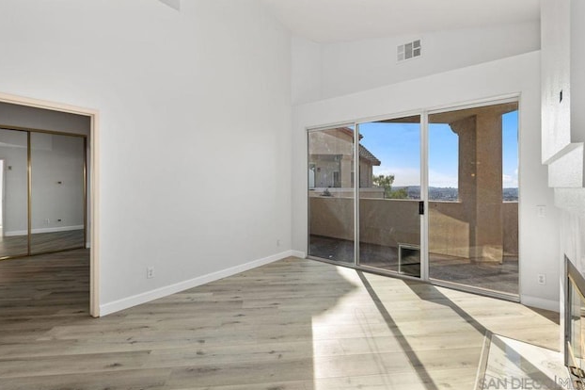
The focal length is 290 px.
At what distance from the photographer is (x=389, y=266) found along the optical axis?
434 cm

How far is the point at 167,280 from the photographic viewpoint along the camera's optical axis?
3.50 m

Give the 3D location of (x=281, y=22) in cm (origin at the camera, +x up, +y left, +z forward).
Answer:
(305, 19, 508)

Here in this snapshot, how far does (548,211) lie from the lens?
3.04 m

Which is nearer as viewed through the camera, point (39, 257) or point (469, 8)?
point (469, 8)

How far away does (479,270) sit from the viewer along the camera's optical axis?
11.8ft

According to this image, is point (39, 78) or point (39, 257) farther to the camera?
point (39, 257)

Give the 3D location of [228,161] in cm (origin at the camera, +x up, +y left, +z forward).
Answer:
(49, 94, 419)

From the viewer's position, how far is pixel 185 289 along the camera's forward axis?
3656mm

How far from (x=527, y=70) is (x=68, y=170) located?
7.81m

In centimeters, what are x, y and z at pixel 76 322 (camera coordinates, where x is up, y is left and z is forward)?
(-122, 208, 277)

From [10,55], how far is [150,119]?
120 cm

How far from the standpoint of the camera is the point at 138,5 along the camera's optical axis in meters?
3.11

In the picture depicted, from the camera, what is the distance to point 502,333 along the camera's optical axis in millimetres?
2564

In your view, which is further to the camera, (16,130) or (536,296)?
(16,130)

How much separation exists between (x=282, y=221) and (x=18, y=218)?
495cm

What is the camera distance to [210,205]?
13.0 ft

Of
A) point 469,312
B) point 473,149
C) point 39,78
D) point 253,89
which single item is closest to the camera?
point 39,78

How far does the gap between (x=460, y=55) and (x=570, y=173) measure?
3.61 m

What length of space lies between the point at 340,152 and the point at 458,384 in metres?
3.56

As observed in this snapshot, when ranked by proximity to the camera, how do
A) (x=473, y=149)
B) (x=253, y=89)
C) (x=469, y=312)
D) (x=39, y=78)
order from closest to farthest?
(x=39, y=78) → (x=469, y=312) → (x=473, y=149) → (x=253, y=89)

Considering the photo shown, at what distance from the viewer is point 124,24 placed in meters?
3.01

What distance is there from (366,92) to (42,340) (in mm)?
4716
